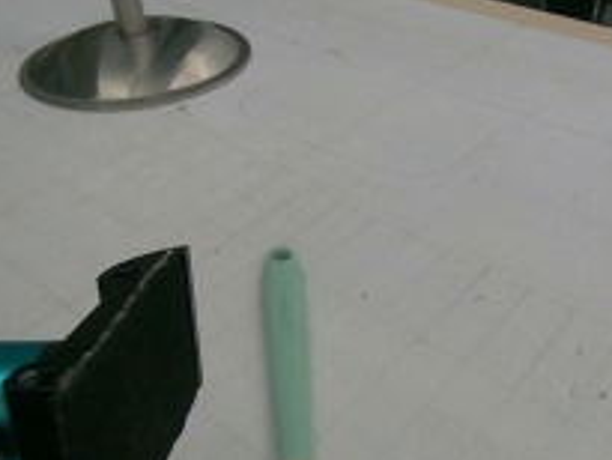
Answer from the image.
i need the depth for the spot at x=529, y=156
Answer: around 32.5 centimeters
i need the depth for the spot at x=153, y=150
Answer: around 35.2 centimeters
i need the depth for the spot at x=282, y=103
Answer: around 39.1 centimeters
i need the depth for the spot at x=425, y=240
Answer: around 27.7 centimeters
i need the depth for the spot at x=222, y=297
Answer: around 25.7 centimeters
i need the depth for the spot at x=479, y=222
Answer: around 28.5 centimeters
Give the depth of the spot at x=559, y=222 relative to the camera.
Answer: around 28.1 centimeters
